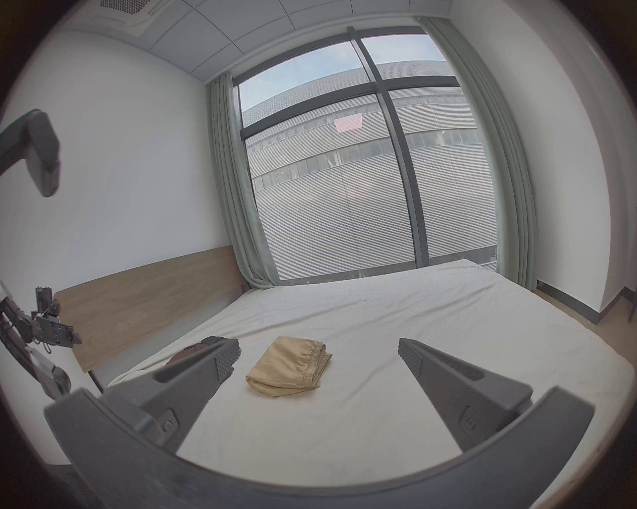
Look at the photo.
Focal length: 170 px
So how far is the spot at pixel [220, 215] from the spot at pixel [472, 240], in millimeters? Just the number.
2273
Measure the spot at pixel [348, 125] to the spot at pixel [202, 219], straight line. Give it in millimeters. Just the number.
1534
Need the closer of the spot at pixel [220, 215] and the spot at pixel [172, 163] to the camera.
spot at pixel [172, 163]
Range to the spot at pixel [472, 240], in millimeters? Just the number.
1107
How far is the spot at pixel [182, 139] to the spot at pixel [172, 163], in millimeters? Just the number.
320
